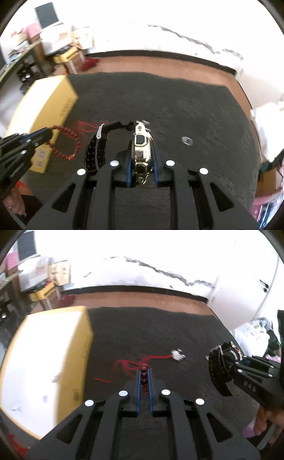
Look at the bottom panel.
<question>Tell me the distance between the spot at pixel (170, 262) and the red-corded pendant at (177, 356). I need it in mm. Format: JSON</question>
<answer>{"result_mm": 1434}</answer>
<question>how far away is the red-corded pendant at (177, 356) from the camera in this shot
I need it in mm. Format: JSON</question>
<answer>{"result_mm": 305}</answer>
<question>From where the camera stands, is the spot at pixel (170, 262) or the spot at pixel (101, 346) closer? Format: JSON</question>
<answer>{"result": "spot at pixel (101, 346)"}</answer>
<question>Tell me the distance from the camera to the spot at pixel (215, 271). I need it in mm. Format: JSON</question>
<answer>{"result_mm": 1158}</answer>
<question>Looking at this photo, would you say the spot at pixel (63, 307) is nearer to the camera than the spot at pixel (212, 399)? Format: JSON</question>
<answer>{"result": false}</answer>
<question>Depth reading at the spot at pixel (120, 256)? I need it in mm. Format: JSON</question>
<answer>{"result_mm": 1005}</answer>
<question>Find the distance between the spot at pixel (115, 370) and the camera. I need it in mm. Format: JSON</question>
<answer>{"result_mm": 257}</answer>
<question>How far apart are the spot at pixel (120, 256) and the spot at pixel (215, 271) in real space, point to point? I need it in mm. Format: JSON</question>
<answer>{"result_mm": 1469}</answer>
